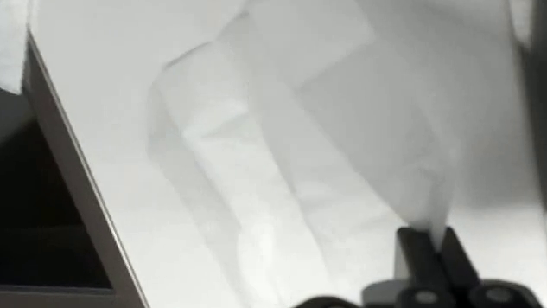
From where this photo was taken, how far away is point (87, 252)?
33.3cm
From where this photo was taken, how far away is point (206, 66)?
21.6cm
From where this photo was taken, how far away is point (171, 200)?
25.5cm
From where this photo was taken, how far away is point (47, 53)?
25.9cm
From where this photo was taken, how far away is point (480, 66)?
16.7cm
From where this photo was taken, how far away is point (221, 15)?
20.6cm
